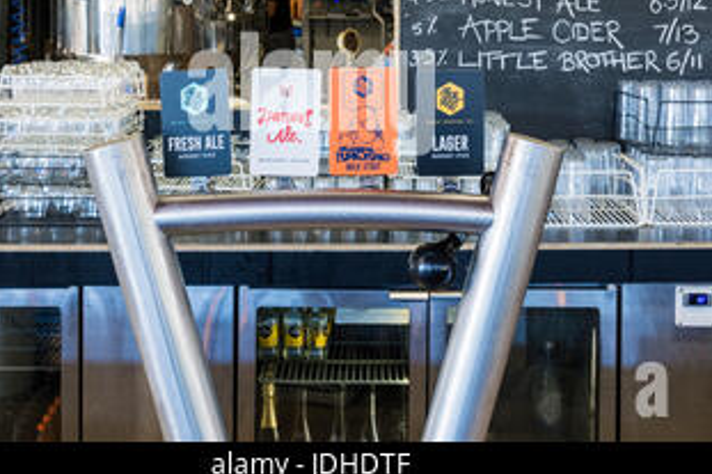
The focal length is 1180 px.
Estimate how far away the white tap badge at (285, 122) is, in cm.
281.4
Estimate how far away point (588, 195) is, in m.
3.031
